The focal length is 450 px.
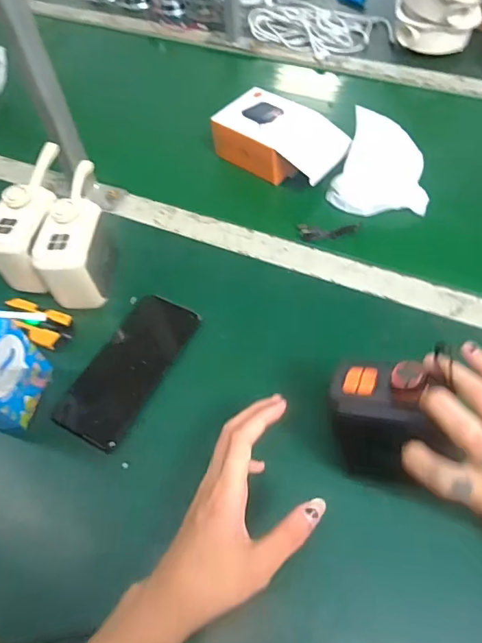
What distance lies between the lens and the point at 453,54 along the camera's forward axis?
0.734m

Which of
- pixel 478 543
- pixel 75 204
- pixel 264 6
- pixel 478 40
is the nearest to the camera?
pixel 478 543

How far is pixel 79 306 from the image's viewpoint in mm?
484

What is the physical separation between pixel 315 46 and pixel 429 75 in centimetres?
21.2

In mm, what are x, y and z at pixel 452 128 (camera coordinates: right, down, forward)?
(407, -374, 802)

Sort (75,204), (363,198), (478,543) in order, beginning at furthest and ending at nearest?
(363,198), (75,204), (478,543)

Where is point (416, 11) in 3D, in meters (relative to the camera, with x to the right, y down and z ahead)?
(0.287, -0.508, 0.661)

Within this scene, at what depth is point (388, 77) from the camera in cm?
73.3

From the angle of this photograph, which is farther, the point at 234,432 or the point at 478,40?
the point at 478,40

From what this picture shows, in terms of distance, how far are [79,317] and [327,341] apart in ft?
0.878

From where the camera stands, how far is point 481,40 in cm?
71.8

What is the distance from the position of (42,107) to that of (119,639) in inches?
18.96

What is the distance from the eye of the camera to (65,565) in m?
0.409

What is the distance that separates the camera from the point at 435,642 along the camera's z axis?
406 mm

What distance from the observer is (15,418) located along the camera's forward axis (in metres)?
0.434

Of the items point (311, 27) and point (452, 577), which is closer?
point (452, 577)

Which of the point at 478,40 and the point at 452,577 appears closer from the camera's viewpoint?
the point at 452,577

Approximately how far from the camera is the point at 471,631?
0.397 meters

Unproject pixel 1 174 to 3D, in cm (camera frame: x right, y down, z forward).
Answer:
(-34.9, -22.2, 66.4)

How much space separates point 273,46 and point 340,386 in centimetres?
71.8

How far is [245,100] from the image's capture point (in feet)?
1.980

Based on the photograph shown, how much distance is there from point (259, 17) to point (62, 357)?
2.443 ft

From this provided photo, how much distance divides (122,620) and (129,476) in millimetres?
123
